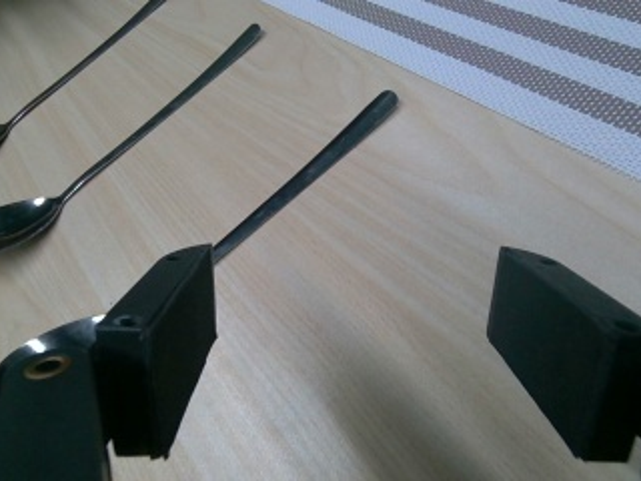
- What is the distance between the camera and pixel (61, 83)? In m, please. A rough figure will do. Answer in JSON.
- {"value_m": 0.26}
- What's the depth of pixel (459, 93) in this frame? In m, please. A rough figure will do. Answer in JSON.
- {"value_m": 0.17}
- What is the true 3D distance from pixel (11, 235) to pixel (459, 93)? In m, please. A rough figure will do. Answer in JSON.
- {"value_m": 0.20}
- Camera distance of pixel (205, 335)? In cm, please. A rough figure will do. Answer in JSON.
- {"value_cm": 9}
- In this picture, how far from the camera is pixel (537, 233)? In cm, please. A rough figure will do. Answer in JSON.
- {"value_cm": 14}
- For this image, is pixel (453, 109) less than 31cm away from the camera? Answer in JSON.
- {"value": true}
